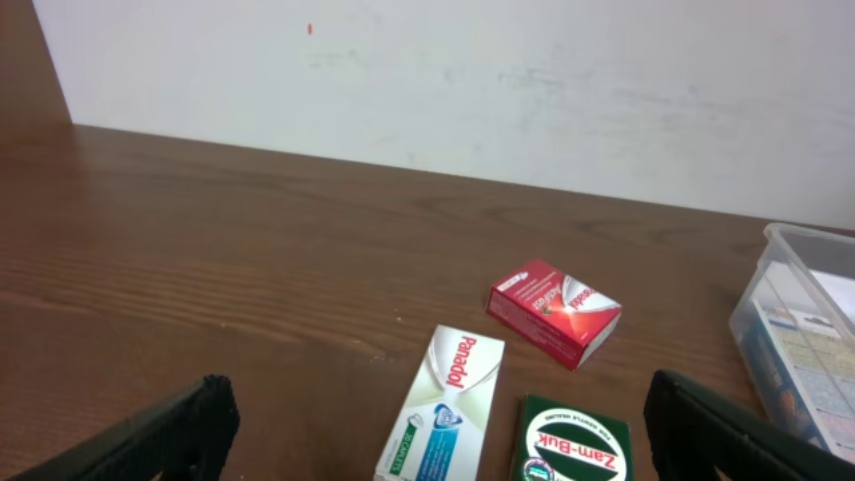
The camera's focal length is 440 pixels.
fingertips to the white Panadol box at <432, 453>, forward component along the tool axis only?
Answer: The fingertips would draw level with the white Panadol box at <432, 453> after a forward move of 87 millimeters.
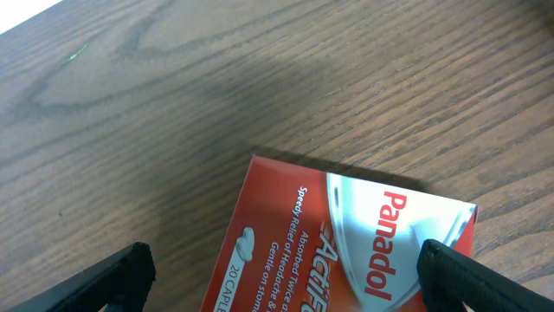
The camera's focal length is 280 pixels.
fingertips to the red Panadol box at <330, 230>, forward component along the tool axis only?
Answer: The fingertips would draw level with the red Panadol box at <330, 230> after a forward move of 10 millimeters.
